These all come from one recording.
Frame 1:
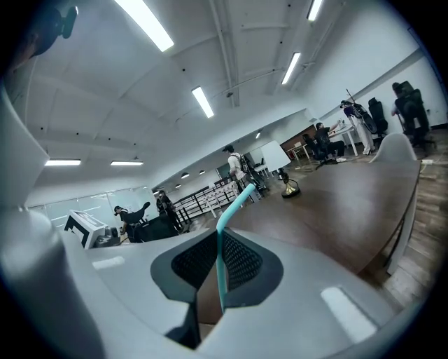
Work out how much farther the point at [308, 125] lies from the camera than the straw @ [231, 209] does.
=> Approximately 3.67 meters.
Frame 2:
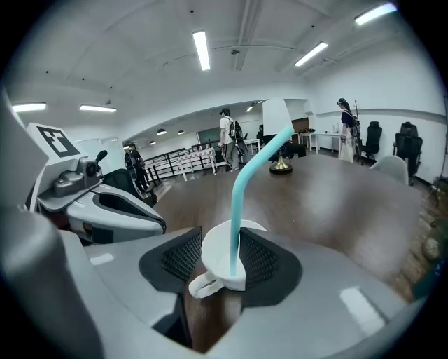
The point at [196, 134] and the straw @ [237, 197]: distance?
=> Estimated: 4.76 meters.
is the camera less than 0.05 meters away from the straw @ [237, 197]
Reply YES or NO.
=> NO
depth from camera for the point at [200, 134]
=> Approximately 4.35 meters.
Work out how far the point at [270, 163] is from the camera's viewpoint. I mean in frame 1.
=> Looks like 0.66 meters.
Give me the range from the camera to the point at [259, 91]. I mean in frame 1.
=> It's roughly 3.30 meters from the lens.
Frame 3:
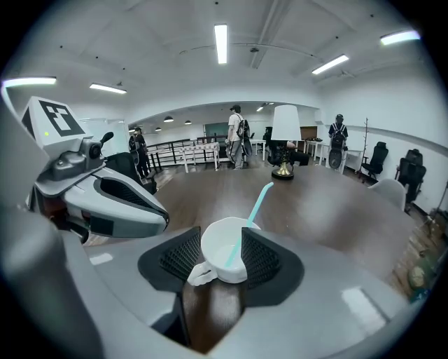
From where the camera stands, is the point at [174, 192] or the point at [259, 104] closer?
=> That would be the point at [174, 192].
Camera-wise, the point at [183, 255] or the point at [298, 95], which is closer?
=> That's the point at [183, 255].
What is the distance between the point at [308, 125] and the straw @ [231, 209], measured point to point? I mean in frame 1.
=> 5.83 meters
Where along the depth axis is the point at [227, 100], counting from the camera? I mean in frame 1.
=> Around 3.38 meters.
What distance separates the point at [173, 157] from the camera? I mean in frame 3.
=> 4.10 meters, roughly.
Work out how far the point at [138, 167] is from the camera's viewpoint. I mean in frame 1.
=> About 4.36 meters from the camera.
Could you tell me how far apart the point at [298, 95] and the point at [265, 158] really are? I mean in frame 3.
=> I get 2.80 meters.
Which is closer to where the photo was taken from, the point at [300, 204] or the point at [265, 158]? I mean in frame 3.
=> It's the point at [300, 204].
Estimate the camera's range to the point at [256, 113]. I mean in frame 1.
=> Depth: 3.72 meters.
